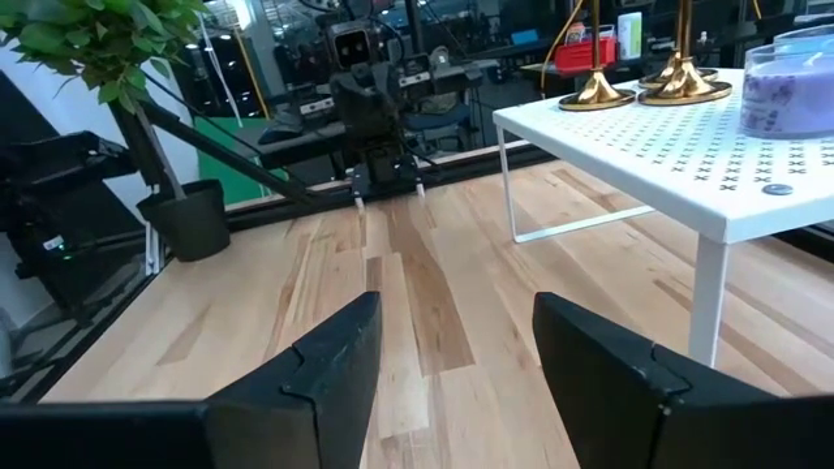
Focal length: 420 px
If I'm the end effector, what's the offset to the candle stick holder @ [601, 97] from my fingertips? Answer: For the jaws to reach the candle stick holder @ [601, 97], they need to travel 14 centimetres right, 4 centimetres up and 30 centimetres forward.
hmm, the purple candle... left of my hand or right? Answer: To line up with the purple candle, the gripper must shift right.
After a 20 centimetres push forward along its pointing axis, is the end effector still shy of the purple candle? Answer: No.
